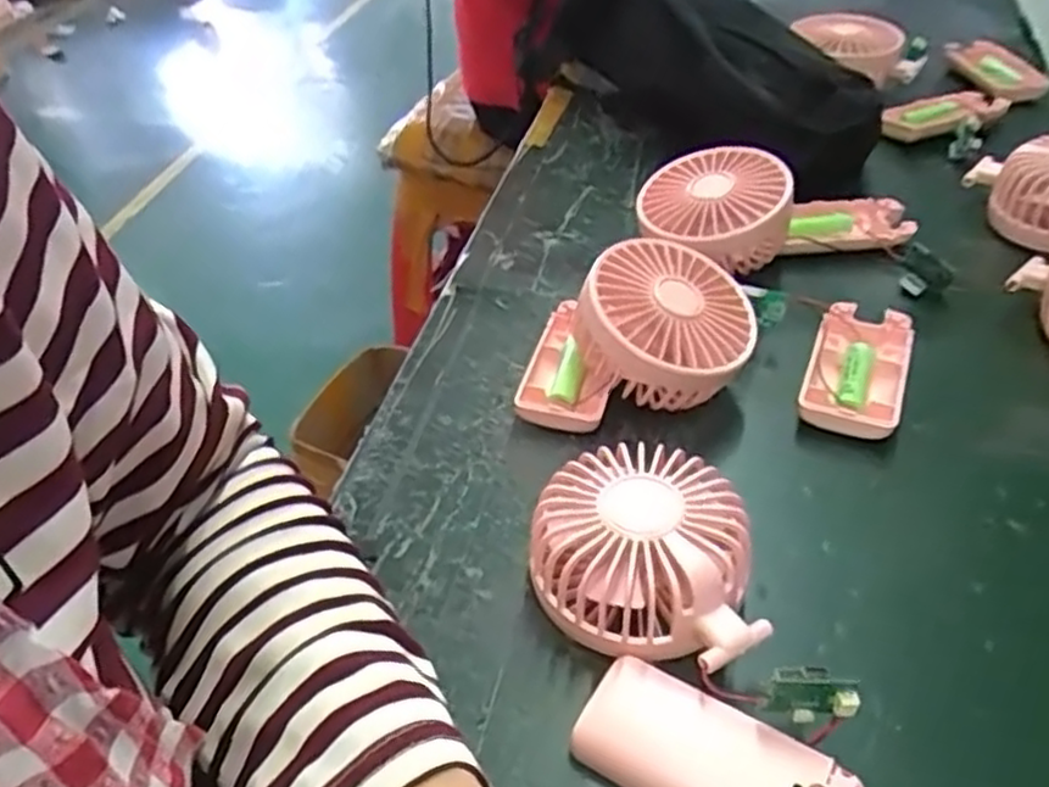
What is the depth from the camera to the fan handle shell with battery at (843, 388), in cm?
43.1
